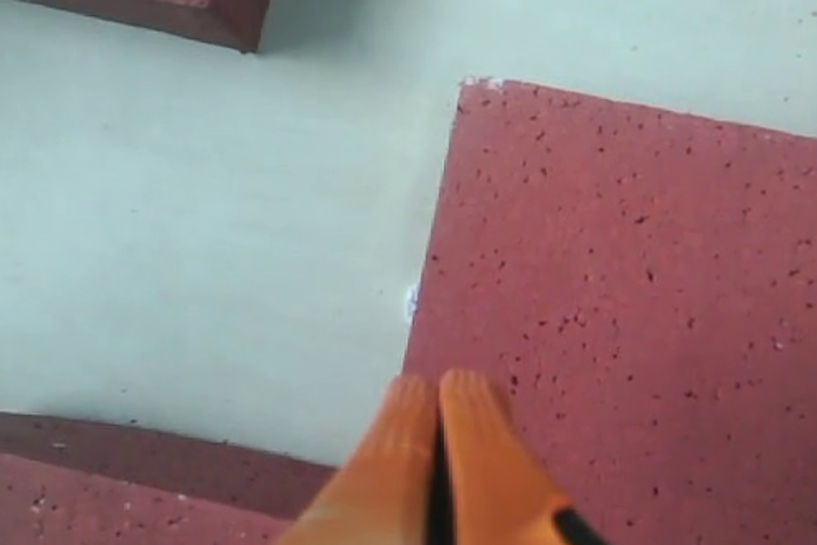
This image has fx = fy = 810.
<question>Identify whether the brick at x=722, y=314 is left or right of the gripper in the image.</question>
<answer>right</answer>
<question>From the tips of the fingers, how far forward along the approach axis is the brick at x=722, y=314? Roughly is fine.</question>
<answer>approximately 78 millimetres</answer>
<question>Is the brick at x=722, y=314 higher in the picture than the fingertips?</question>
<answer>yes</answer>
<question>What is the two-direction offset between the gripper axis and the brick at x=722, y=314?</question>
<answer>70 millimetres right / 21 millimetres down</answer>
